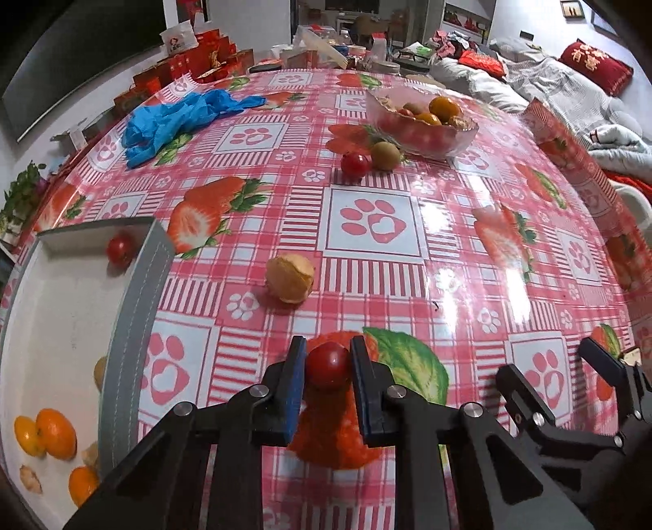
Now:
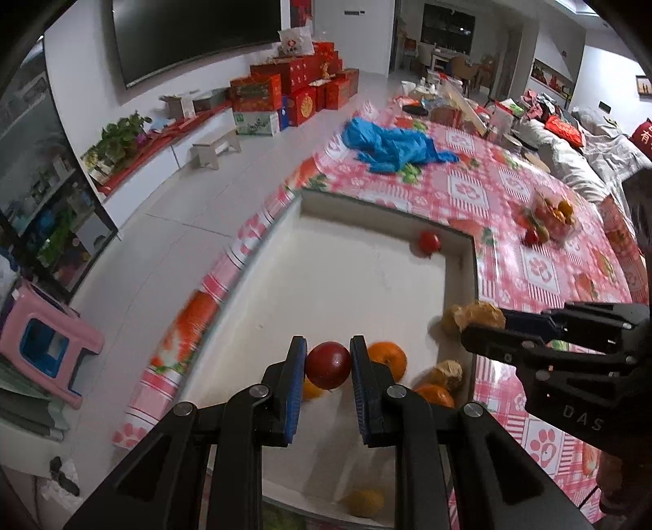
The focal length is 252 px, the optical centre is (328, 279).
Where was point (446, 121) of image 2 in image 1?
[300, 68]
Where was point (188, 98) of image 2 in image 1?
[77, 130]
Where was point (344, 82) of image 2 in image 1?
[235, 66]
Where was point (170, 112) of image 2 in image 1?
[64, 149]
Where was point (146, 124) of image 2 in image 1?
[41, 171]
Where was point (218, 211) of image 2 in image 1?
hidden
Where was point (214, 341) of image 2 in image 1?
out of view
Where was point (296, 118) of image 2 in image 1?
hidden
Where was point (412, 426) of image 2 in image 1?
on the gripper
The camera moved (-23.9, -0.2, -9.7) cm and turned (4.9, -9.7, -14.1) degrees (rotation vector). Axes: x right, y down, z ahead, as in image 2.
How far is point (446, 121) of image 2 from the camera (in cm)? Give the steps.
Match in image 1: (300, 68)
Lens distortion: too large to triangulate
Depth: about 64.6 cm
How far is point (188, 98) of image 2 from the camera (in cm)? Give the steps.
Match in image 1: (77, 130)
Lens distortion: too large to triangulate
Depth: about 115.4 cm
